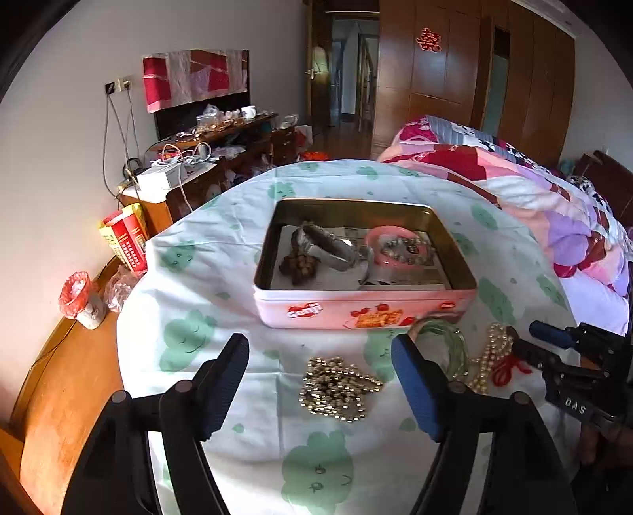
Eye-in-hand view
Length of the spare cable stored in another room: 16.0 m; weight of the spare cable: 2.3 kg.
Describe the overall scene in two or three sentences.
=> Black gripper arms reach toward a table covered with a pale cloth patterned in green, where an open tin holds bracelets and other small items, with beaded jewellery lying around it. Behind the table are a bed with colourful bedding, large brown wooden cabinets and a cluttered wooden stand with a cloth-draped screen.
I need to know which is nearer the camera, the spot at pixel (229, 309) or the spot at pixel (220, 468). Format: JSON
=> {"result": "spot at pixel (220, 468)"}
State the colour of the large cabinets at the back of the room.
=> The large cabinets are brown.
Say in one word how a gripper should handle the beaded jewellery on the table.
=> Gently
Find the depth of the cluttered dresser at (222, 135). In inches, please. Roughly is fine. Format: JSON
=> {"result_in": 43}
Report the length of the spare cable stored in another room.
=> 16.0 m
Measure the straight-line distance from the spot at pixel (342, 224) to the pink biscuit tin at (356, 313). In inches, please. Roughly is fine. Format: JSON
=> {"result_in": 6}
